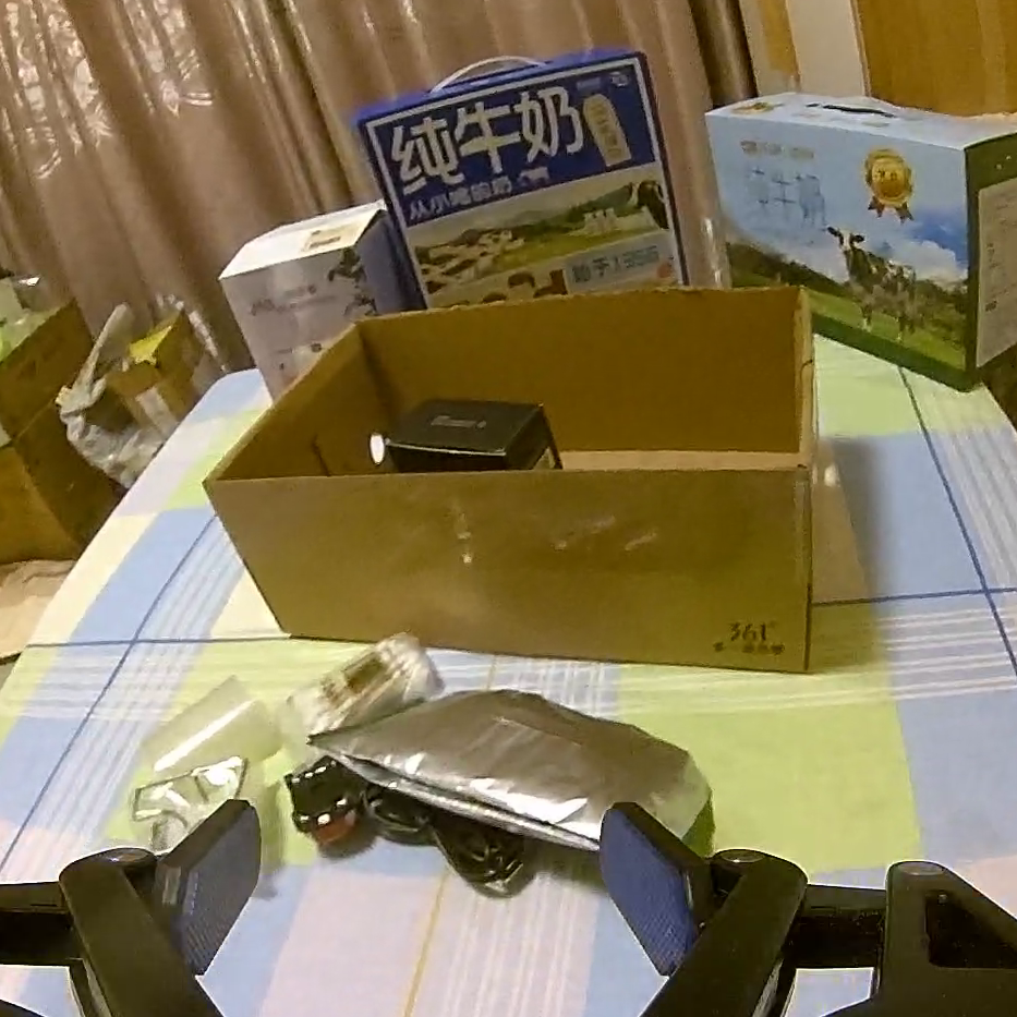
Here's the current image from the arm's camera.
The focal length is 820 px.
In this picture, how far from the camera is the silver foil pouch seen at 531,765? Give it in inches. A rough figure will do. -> 14
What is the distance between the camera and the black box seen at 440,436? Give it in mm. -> 422
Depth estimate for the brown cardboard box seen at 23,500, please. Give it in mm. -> 1283
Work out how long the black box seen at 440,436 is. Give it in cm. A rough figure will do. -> 9
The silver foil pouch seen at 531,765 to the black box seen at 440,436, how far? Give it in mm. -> 180
